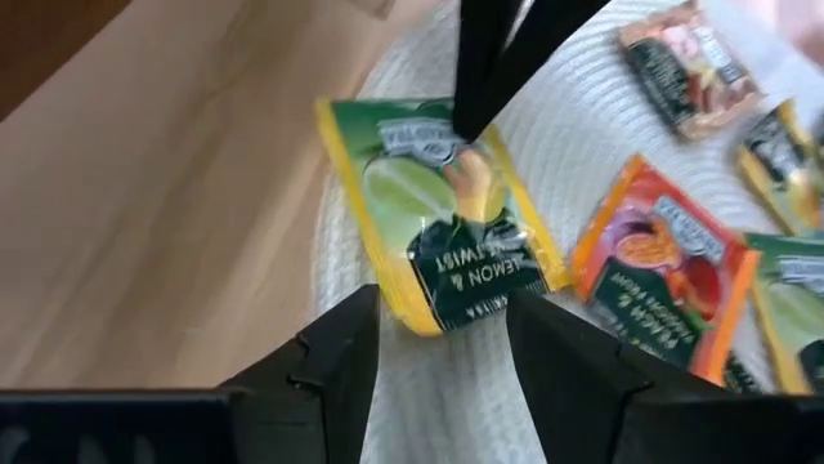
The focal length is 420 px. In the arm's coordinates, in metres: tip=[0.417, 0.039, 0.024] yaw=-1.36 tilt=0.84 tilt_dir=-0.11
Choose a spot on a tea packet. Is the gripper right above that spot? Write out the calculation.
Tea packet: at (702, 89)
Spot straight below the gripper: (442, 315)
Error right in the picture: about 0.137 m
Error up in the picture: about 0.119 m
Picture right, in the arm's axes = (cos(yaw), sin(yaw)) = (cos(-1.36), sin(-1.36)) = (0.209, -0.978)
Picture up, in the arm's axes = (-sin(yaw), cos(yaw)) = (0.978, 0.209)
Move = error right * picture right + error up * picture up = 0.137 * (0.209, -0.978) + 0.119 * (0.978, 0.209) = (0.145, -0.109) m
Goal = tip + move = (0.417, 0.039) + (0.145, -0.109) = (0.562, -0.070) m
Length of the move = sqrt(0.145^2 + (-0.109)^2) = 0.181 m
Lined up (within 0.02 m)? 0.181 >= 0.02, so no
